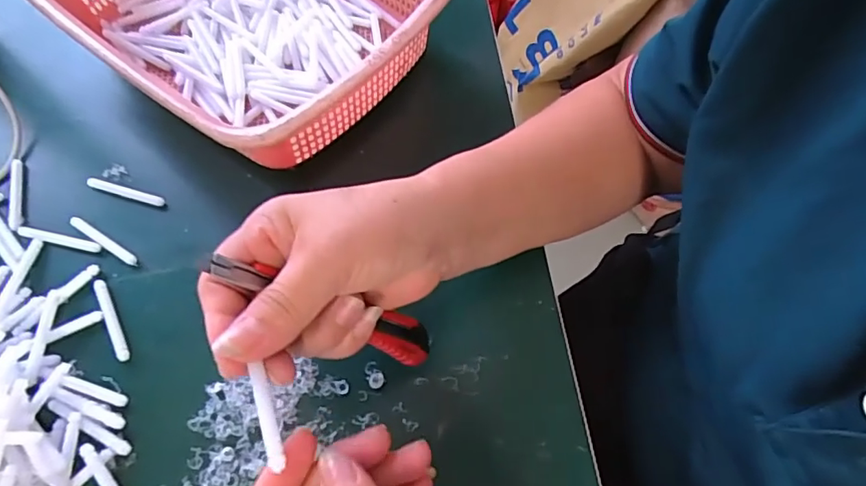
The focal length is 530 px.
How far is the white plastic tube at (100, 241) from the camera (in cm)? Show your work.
Edge pixels: (70, 218), (137, 265)
Real span ≈ 5.6 cm
Span in pixels = √((137 − 70)² + (265 − 218)²) = 82 px
Depth = focal length × real span ÷ span in pixels = 530 × 5.6 ÷ 82 = 36.2 cm
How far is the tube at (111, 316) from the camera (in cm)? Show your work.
Edge pixels: (97, 279), (125, 362)
Real span ≈ 5.5 cm
Span in pixels = √((125 − 97)² + (362 − 279)²) = 88 px
Depth = focal length × real span ÷ span in pixels = 530 × 5.5 ÷ 88 = 33.1 cm
